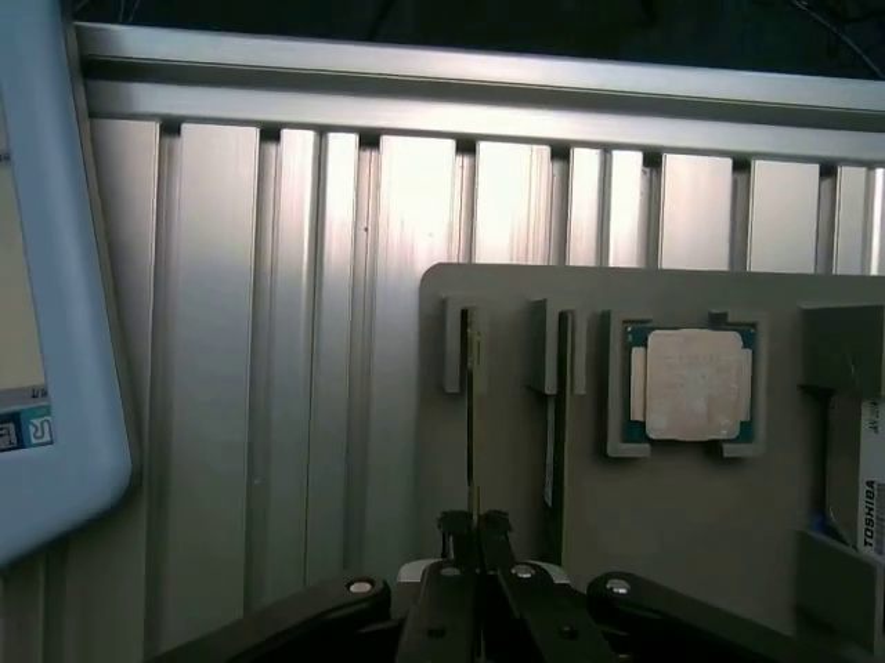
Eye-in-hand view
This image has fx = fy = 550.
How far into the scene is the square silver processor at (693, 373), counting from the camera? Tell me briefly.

Measured from the camera, the square silver processor at (693, 373) is 21.2 centimetres away.

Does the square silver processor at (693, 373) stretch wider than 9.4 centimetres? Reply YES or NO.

NO

